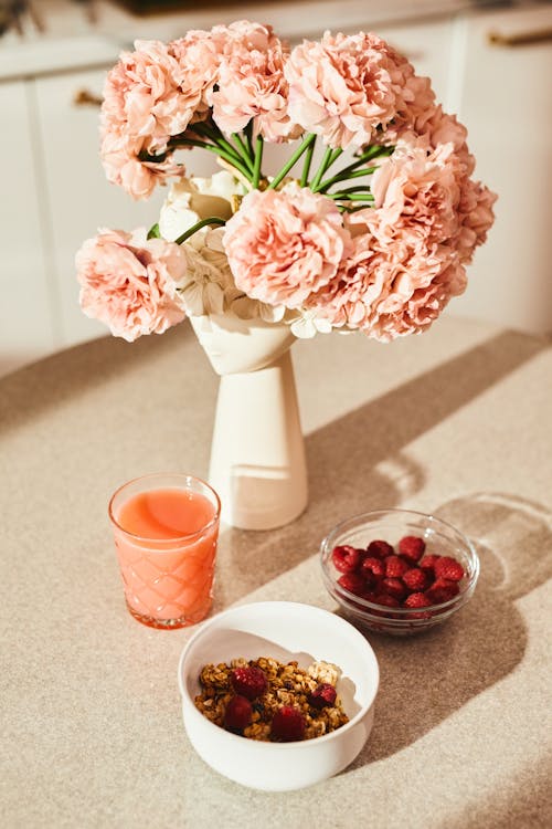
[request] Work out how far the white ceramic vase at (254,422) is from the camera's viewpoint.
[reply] 1090 millimetres
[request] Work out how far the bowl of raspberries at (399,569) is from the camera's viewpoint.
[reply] 1014 millimetres
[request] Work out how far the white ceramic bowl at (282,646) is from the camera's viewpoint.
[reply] 982 millimetres
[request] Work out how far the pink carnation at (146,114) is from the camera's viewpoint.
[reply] 960 millimetres
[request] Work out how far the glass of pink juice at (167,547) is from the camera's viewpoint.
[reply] 995 millimetres
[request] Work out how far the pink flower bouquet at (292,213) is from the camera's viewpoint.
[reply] 908 millimetres
